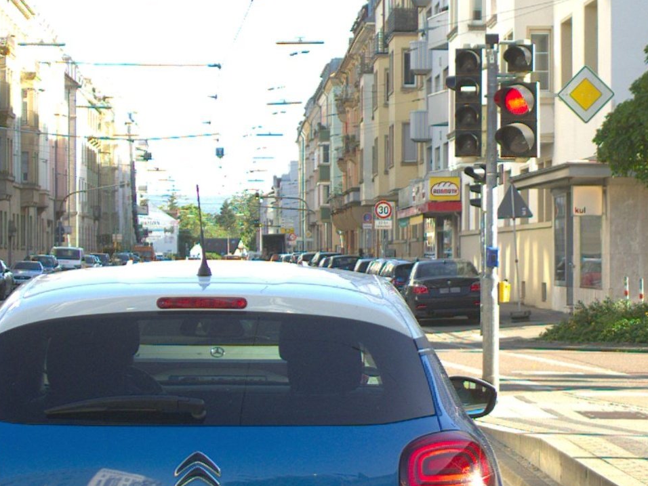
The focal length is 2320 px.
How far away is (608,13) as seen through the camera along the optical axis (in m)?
52.1

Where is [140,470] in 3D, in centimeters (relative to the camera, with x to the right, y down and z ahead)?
(-46, 56, 575)

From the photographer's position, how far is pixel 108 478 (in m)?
5.79

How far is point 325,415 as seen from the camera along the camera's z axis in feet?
19.5

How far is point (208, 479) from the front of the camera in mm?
5738

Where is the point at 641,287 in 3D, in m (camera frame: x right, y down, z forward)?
(6.62, 0.91, 48.55)

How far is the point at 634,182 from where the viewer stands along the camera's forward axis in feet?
159

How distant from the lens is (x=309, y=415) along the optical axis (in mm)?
5896

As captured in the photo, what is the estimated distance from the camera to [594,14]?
53.8 metres

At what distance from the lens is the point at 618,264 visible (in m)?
49.5

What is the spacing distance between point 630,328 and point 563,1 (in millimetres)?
18491

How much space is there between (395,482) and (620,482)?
6685 mm

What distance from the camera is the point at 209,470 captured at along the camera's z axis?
5812mm

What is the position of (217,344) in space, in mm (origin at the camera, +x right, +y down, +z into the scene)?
(-275, 259, 5951)
